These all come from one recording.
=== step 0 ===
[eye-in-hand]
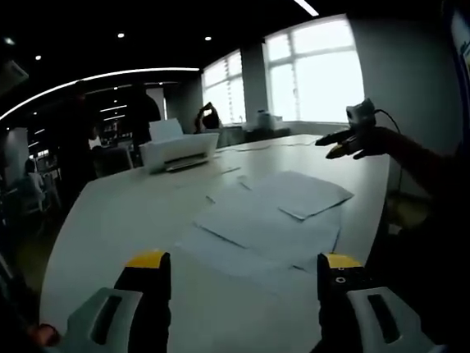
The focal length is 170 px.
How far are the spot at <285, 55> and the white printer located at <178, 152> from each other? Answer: About 265.5 centimetres
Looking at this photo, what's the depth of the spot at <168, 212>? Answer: About 40.2 centimetres
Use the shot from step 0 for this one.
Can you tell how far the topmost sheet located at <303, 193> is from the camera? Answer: About 42.4 centimetres
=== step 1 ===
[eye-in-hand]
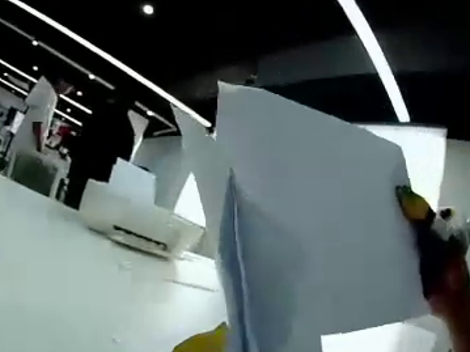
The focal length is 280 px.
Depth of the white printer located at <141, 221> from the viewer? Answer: About 91.1 centimetres
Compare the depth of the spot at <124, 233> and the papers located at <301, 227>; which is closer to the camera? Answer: The papers located at <301, 227>
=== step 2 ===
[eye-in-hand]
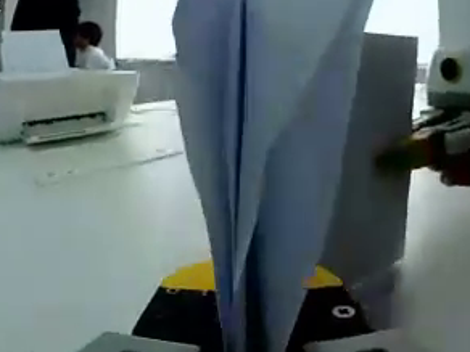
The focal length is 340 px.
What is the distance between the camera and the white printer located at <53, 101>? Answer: About 72.8 centimetres
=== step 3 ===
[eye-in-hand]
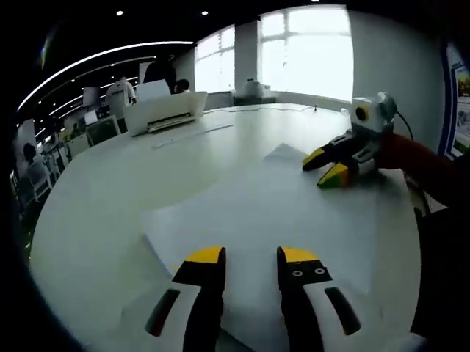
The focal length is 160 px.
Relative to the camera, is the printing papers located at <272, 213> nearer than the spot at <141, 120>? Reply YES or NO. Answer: YES
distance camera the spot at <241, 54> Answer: About 247.2 centimetres
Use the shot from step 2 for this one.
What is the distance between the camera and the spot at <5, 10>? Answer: About 394.7 centimetres
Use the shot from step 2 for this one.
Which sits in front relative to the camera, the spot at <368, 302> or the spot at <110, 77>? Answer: The spot at <368, 302>
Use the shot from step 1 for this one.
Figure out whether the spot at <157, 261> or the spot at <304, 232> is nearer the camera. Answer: The spot at <304, 232>
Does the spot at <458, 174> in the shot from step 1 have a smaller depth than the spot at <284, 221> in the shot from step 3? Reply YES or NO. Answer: NO
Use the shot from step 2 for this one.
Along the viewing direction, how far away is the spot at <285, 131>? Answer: About 7.0 centimetres
